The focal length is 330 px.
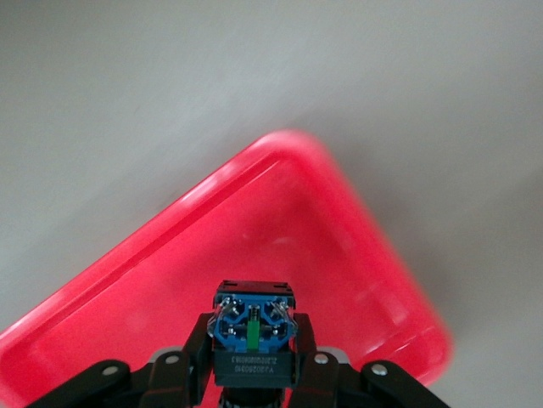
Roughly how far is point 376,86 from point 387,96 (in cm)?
1.2

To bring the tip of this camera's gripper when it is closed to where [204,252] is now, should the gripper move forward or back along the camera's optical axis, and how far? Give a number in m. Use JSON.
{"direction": "forward", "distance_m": 0.117}

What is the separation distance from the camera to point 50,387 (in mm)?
293

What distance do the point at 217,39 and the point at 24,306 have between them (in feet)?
0.91

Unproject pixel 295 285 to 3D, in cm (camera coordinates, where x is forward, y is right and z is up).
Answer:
(29.3, 1.9, -6.9)

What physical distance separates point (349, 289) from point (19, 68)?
31.7cm

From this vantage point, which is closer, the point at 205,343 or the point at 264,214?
the point at 205,343

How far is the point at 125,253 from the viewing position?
0.25 meters

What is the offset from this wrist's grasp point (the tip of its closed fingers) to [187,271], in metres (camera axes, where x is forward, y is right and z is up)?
(0.120, -0.064, 0.007)

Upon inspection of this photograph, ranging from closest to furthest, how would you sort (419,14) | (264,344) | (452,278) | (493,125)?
(264,344) → (419,14) → (493,125) → (452,278)

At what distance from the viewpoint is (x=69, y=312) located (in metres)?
0.28

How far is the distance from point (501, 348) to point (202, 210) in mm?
318

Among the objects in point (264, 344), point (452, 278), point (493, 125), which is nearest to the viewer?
point (264, 344)

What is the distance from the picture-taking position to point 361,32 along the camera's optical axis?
0.823 feet

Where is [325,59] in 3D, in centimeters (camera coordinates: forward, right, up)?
(25.4, 4.0, 11.5)

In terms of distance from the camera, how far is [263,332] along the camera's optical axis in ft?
0.46

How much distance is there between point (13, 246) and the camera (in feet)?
0.89

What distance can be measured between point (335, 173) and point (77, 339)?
0.27m

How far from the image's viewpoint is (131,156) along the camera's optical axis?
10.30 inches

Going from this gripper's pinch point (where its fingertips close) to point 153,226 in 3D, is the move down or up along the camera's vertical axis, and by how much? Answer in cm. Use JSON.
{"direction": "up", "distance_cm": 4.8}

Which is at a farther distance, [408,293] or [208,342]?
[408,293]

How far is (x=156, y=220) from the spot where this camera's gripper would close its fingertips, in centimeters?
12.6

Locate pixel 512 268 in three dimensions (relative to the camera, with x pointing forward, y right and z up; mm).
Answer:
(303, 221, -56)

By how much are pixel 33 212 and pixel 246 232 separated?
0.573 ft

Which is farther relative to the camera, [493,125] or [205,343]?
[493,125]

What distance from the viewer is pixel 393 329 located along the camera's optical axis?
0.31 metres

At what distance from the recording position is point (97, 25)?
23.9 cm
